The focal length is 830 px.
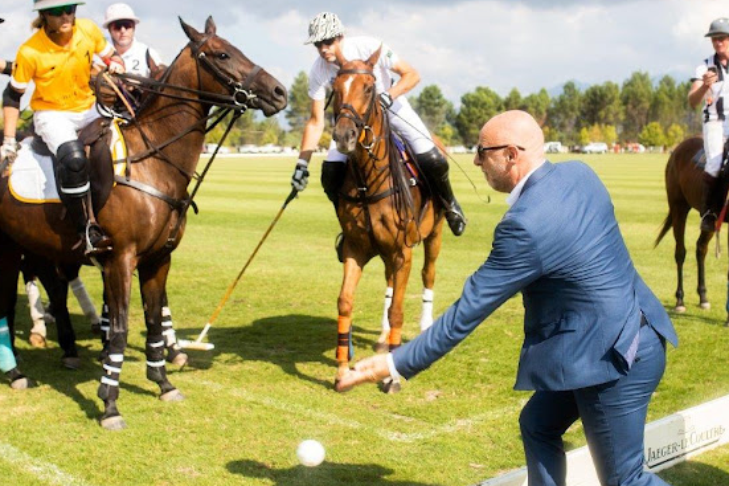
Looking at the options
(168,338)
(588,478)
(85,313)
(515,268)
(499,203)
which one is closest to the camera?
(515,268)

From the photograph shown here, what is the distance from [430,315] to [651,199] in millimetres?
20729

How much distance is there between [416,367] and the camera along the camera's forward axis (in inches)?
146

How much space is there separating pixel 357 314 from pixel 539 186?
7.38 metres

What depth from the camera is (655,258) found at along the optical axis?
15.3m

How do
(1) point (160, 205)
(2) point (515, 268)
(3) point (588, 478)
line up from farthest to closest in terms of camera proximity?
(1) point (160, 205) > (3) point (588, 478) > (2) point (515, 268)

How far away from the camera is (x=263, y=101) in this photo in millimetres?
6813

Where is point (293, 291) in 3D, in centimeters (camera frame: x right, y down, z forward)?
(-106, 72, 1231)

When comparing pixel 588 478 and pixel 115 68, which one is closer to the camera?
pixel 588 478

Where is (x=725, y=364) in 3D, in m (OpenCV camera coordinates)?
(3.56, 1.20, 8.22)

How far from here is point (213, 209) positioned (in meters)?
24.4

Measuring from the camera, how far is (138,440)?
6317 mm

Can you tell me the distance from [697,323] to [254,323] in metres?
5.42

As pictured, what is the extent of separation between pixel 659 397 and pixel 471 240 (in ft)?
35.2

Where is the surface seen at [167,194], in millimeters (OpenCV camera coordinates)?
(-1668, -414, 7030)

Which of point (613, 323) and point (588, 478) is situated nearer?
point (613, 323)

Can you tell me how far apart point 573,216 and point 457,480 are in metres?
2.53

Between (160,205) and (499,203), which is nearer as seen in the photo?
(160,205)

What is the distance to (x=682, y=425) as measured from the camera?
5584 mm

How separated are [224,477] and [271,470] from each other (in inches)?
13.1

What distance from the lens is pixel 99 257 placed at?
7.11 meters

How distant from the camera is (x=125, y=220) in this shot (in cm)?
681

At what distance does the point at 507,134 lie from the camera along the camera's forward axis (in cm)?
377
